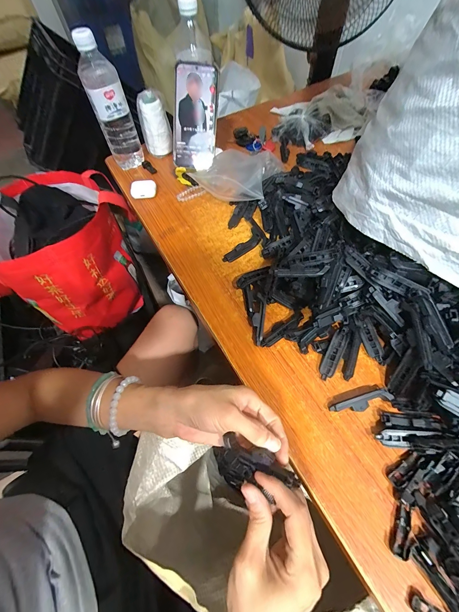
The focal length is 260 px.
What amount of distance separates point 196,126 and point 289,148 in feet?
0.750

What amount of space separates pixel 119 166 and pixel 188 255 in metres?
0.316

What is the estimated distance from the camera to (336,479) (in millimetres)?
277

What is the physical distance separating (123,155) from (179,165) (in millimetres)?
152

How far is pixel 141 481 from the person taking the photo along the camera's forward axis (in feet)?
1.186

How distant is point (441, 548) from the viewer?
23.6cm

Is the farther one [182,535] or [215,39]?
[215,39]

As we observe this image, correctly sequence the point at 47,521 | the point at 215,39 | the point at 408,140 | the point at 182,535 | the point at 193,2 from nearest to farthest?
the point at 408,140 → the point at 47,521 → the point at 182,535 → the point at 193,2 → the point at 215,39

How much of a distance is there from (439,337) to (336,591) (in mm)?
416

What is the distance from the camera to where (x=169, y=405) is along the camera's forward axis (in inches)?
9.76

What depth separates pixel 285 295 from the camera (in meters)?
0.376

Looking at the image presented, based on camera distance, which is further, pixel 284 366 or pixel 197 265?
pixel 197 265

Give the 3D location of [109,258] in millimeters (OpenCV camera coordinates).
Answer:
(-286, -113, 623)

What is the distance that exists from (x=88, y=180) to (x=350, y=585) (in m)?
0.929

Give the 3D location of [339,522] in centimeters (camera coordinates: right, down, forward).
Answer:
(11.0, 21.5, 25.9)

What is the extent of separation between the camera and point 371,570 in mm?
242

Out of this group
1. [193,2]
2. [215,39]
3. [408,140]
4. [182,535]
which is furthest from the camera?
[215,39]

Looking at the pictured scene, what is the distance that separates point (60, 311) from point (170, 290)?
0.288m

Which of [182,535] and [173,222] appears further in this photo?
[173,222]

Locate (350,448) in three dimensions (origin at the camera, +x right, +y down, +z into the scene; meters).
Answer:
(0.136, 0.160, 0.292)

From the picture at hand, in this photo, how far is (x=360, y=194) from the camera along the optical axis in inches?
11.82

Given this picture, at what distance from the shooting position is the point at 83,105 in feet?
2.171

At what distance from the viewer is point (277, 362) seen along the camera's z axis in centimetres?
34.5
